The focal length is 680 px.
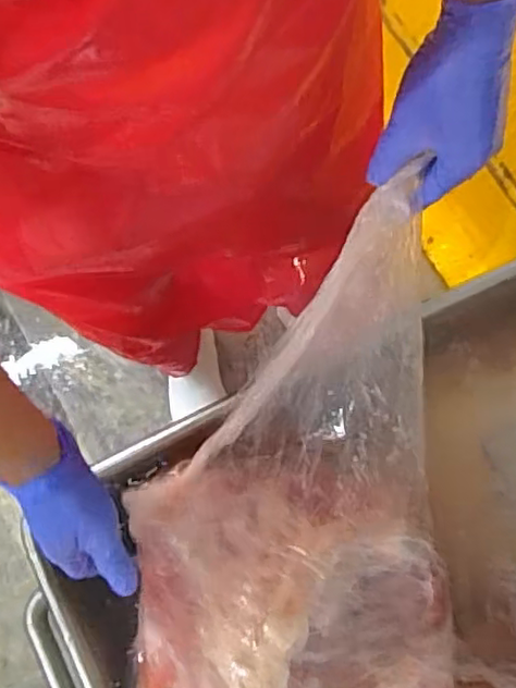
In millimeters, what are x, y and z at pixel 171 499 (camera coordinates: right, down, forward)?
(-80, 145, 628)

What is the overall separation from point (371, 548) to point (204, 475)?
6.90 inches

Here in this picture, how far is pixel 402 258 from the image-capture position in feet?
1.829

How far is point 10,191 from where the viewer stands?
0.545 metres

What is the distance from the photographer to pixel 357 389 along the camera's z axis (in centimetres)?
55.1

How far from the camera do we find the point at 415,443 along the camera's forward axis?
1.800ft

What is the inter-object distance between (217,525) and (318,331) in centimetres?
19.3

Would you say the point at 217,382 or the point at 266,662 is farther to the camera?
the point at 217,382

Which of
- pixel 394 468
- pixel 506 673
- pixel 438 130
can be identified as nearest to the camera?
pixel 438 130

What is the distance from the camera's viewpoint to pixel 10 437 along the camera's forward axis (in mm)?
468

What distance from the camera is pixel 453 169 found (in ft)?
1.651

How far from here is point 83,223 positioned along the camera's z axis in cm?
57.3

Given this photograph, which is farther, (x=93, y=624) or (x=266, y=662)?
(x=93, y=624)

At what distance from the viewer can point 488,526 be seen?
0.662m

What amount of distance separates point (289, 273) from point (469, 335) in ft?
1.292

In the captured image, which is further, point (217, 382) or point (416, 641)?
point (217, 382)

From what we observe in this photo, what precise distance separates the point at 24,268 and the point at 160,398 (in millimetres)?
803

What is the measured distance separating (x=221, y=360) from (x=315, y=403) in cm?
77.9

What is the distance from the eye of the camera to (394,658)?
0.535 m

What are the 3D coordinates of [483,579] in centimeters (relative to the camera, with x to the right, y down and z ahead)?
(22.8, 23.8, 65.5)

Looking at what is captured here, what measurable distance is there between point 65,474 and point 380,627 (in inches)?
11.11

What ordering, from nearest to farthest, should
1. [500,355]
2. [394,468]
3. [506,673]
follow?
[394,468], [506,673], [500,355]

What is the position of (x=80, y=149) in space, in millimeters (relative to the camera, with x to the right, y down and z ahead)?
(-104, -112, 430)
